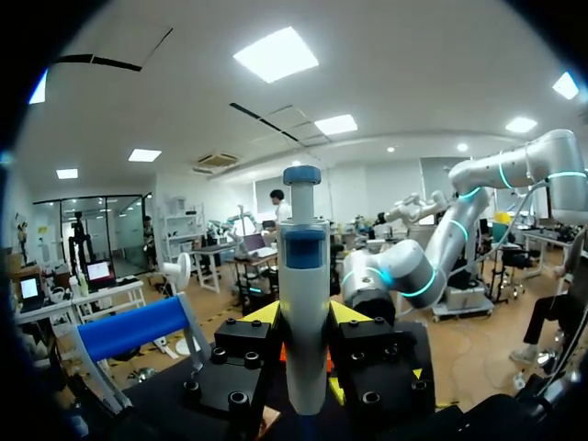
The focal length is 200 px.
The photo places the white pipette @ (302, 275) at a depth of 0.09 m.
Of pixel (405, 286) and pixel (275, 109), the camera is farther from pixel (275, 109).
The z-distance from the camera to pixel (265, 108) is 2.21 m.
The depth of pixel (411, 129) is 2.84 m.
